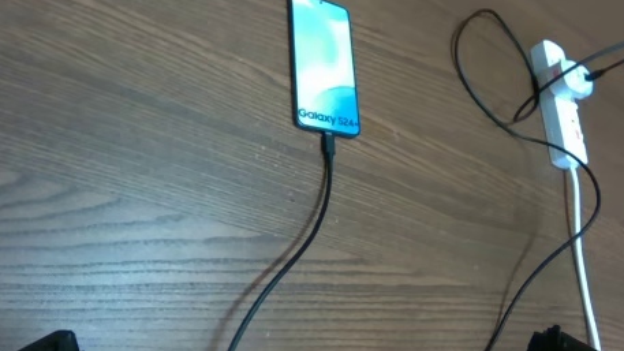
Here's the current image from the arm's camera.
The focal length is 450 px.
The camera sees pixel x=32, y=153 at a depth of 30.2 cm.
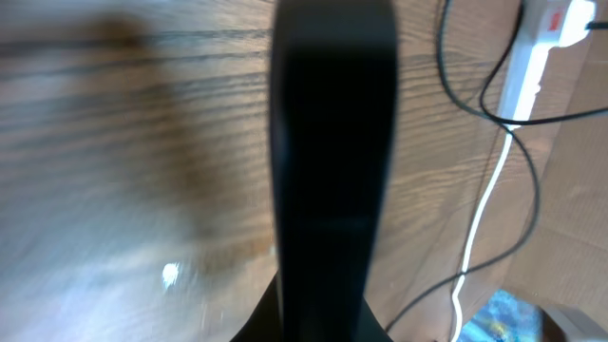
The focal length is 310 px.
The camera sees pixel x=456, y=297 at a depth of 55.6 cm.
